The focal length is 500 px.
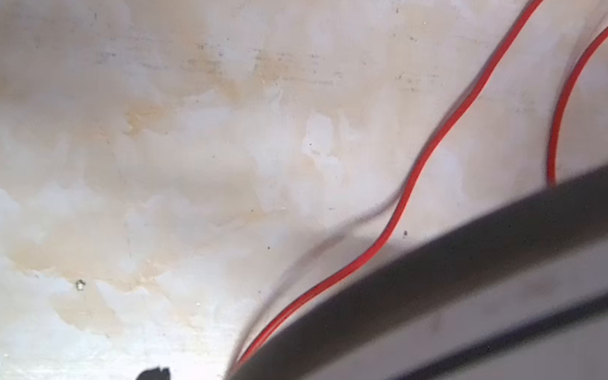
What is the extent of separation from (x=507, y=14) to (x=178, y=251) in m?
0.18

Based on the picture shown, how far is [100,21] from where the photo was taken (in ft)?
0.58

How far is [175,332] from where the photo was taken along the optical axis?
20.6cm

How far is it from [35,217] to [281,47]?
0.11 m

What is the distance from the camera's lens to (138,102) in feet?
0.61

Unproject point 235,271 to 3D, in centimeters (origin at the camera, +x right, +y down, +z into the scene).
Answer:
(-2.9, 3.0, 21.1)

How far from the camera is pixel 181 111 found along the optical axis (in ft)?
0.63

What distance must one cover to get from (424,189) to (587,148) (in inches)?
3.66

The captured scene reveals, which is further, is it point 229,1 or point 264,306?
point 264,306

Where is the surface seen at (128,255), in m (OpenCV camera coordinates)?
(-0.069, 0.023, 0.194)

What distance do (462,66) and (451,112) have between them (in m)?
0.02

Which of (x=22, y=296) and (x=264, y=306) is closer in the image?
(x=22, y=296)

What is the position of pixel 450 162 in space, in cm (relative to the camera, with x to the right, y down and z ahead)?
(6.6, -1.4, 23.9)

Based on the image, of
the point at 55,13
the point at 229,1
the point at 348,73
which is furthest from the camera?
the point at 348,73

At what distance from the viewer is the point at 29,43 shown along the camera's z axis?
0.17 metres

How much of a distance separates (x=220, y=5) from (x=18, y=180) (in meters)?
0.10

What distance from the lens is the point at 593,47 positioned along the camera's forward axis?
255 millimetres

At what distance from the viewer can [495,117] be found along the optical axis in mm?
245

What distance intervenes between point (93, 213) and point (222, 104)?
64mm

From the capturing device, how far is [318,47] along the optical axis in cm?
20.8

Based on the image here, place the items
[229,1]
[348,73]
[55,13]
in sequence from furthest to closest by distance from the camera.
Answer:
1. [348,73]
2. [229,1]
3. [55,13]

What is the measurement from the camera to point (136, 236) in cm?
19.4
